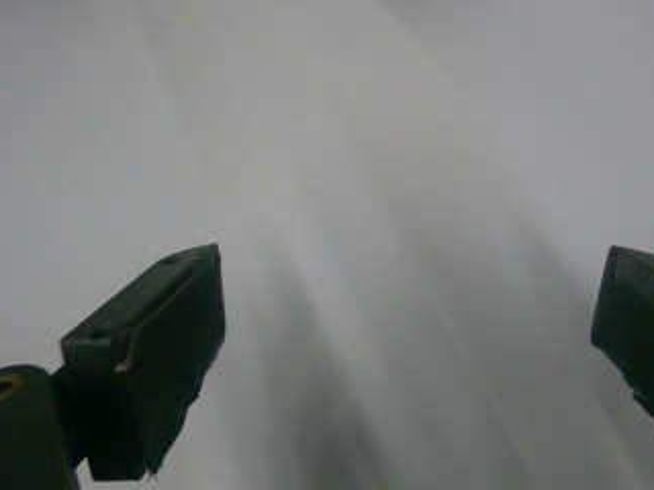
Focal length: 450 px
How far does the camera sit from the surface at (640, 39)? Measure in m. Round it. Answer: 0.19
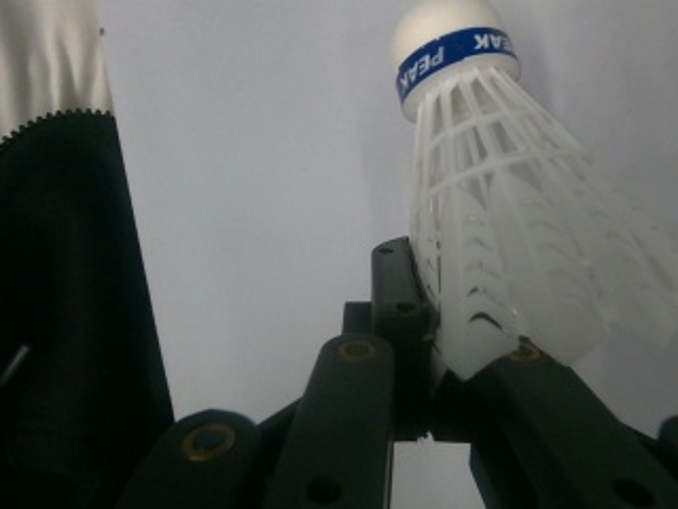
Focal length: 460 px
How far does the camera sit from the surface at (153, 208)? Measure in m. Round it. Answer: 0.17
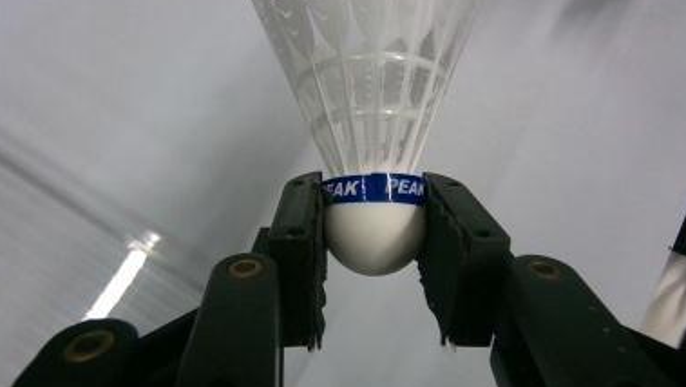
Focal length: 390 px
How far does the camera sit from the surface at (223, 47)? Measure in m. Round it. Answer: 0.24
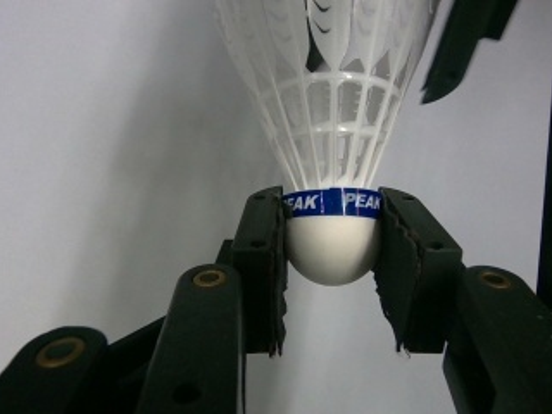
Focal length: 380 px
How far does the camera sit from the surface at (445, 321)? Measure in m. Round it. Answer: 0.08
